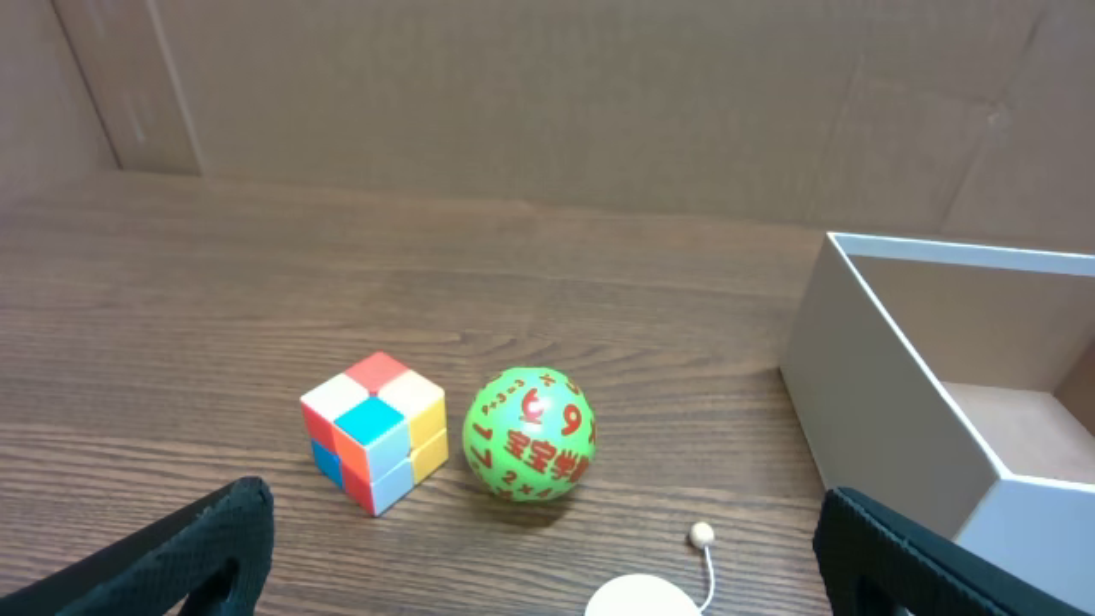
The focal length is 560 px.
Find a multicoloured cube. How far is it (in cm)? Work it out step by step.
Position in the image: (373, 411)
Edge pixels: (322, 472), (430, 382)
Apparent span = √((430 − 322)² + (472 − 382)²) = 141 px
Actual span ≈ 7.0 cm
Depth = focal length × actual span / apparent span = 560 × 7.0 / 141 = 27.8 cm
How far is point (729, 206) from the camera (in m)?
0.591
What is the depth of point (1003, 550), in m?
0.196
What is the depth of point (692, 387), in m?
0.363
